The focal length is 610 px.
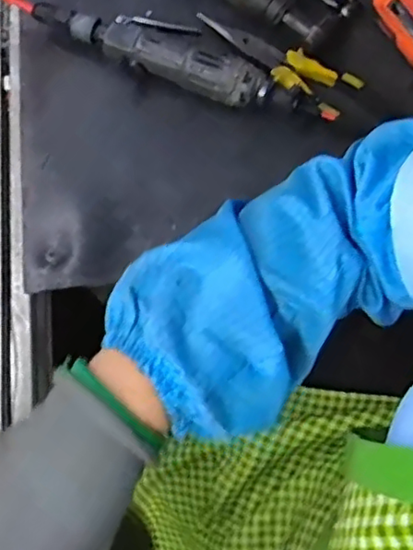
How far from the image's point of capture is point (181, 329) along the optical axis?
32.9 centimetres

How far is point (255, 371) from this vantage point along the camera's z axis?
334 mm

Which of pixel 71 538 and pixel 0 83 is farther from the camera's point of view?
pixel 0 83

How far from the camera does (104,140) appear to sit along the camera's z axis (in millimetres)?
537

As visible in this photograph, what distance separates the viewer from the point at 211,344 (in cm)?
32.7

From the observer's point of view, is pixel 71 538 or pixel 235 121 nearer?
pixel 71 538

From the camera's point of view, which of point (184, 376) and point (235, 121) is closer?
point (184, 376)

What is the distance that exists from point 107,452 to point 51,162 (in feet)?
1.02

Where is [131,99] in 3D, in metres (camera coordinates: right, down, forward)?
(-0.069, -0.162, 0.544)

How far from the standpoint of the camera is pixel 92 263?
51.1 cm

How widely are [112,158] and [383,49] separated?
0.866ft

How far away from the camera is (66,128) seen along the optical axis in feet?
1.77

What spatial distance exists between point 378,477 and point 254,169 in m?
0.28

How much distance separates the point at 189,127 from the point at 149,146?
0.129ft

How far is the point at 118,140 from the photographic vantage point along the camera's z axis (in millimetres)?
536

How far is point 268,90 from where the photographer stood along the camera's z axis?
52.0 centimetres

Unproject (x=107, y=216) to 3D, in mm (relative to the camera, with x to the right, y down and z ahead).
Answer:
(-86, -52, 522)

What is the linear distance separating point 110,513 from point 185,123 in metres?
0.34

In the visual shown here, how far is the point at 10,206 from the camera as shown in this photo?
538 mm

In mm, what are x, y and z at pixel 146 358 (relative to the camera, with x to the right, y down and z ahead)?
(-31, 41, 319)

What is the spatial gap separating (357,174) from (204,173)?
193 mm
